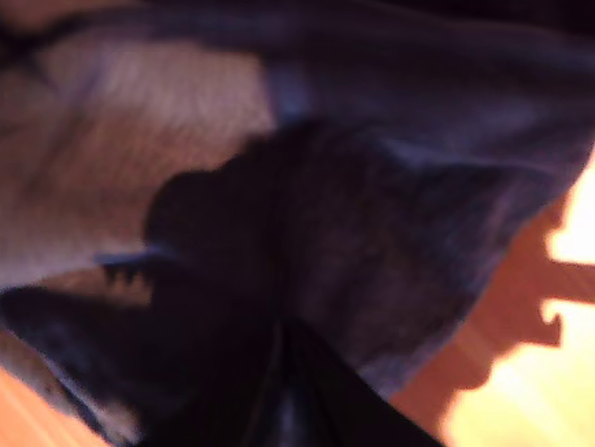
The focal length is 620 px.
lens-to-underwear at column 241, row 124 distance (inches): 7
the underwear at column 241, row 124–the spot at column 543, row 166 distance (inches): 3
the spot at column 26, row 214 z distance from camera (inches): 7
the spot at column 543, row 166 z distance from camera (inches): 6
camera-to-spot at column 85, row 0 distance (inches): 7
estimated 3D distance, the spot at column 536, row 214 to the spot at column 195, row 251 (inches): 4
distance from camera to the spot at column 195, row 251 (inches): 7
